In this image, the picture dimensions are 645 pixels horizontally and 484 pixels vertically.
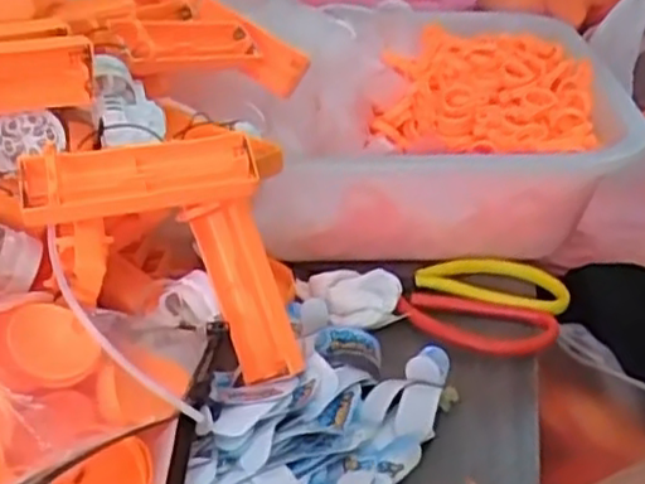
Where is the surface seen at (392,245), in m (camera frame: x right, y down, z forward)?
(0.044, 0.002, 0.523)

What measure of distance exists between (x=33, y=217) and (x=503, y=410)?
0.246m

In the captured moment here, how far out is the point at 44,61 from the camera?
38.8 cm

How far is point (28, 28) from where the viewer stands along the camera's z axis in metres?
0.412

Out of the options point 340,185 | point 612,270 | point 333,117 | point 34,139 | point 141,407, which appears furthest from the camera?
point 612,270

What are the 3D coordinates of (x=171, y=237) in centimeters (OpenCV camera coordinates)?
(-9.3, -0.3, 51.3)

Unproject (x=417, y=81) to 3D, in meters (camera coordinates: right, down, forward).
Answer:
(0.069, -0.116, 0.603)

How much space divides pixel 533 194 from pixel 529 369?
0.353 feet

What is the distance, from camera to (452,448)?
39.7 centimetres

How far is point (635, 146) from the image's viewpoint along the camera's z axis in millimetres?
480

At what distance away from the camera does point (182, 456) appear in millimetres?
358

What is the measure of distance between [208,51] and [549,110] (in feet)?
0.754

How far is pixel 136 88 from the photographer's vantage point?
0.475m

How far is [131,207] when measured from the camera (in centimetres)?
38.3

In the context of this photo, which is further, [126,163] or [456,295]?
[456,295]

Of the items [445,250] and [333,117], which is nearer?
[445,250]

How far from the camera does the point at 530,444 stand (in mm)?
399

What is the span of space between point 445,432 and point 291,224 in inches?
6.74

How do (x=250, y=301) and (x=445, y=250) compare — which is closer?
(x=250, y=301)

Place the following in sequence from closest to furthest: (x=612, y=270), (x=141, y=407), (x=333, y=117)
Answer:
(x=141, y=407) → (x=333, y=117) → (x=612, y=270)

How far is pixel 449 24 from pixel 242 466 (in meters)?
0.441

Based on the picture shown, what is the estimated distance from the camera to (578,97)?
551 millimetres

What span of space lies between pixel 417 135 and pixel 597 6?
450mm
